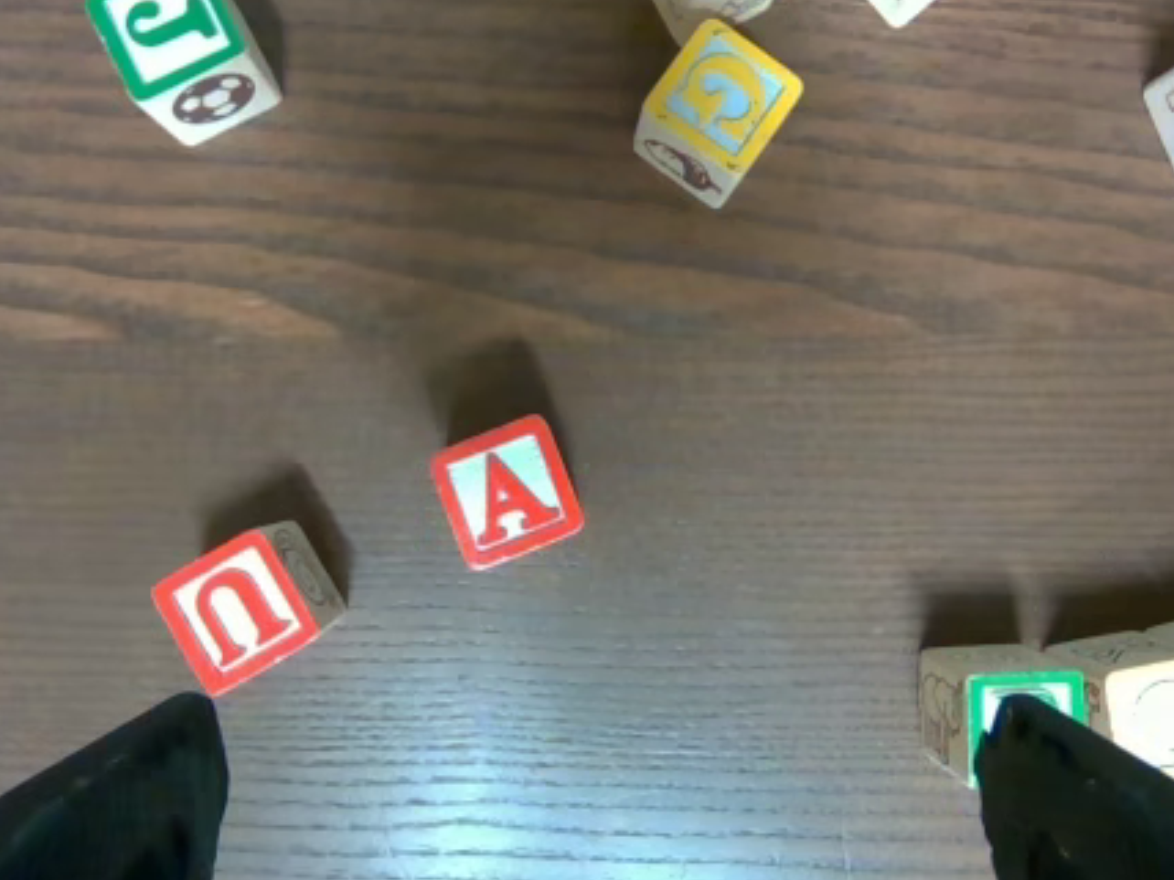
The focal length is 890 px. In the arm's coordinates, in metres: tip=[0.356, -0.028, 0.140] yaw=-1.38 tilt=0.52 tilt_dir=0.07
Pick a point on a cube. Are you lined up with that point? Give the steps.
Cube: at (511, 489)
Going straight down, the gripper lands at: (556, 586)
Error right in the picture ≈ -0.011 m
Error up in the picture ≈ 0.027 m
Picture right, in the arm's axes = (cos(yaw), sin(yaw)) = (cos(-1.38), sin(-1.38)) = (0.190, -0.982)
Picture up, in the arm's axes = (-sin(yaw), cos(yaw)) = (0.982, 0.190)
Move = error right × picture right + error up × picture up = -0.011 × (0.190, -0.982) + 0.027 × (0.982, 0.190) = (0.024, 0.016) m
Target = tip + move = (0.356, -0.028) + (0.024, 0.016) = (0.380, -0.012) m
Length of the move = √(0.024² + 0.016²) = 0.029 m
Lined up (within 0.02 m)? 0.029 ≥ 0.02, so no
